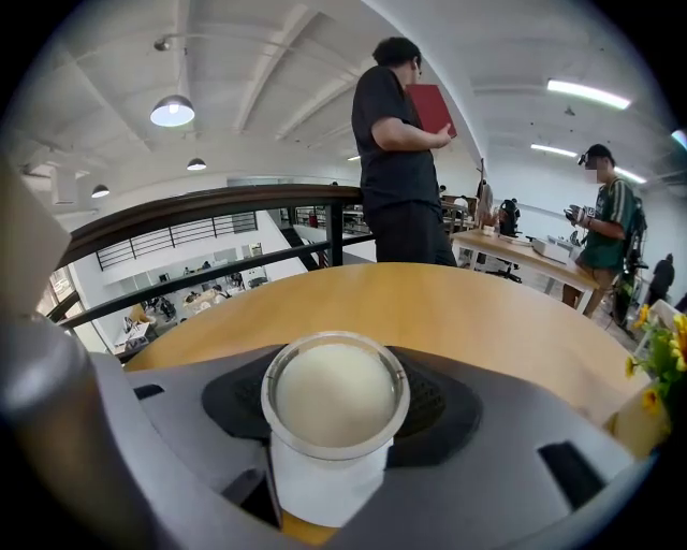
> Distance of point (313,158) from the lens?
5.68 meters
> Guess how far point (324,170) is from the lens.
5.89 meters
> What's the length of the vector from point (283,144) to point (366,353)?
7.05 meters
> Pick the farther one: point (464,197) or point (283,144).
Point (283,144)
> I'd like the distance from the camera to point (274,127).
4.01 meters
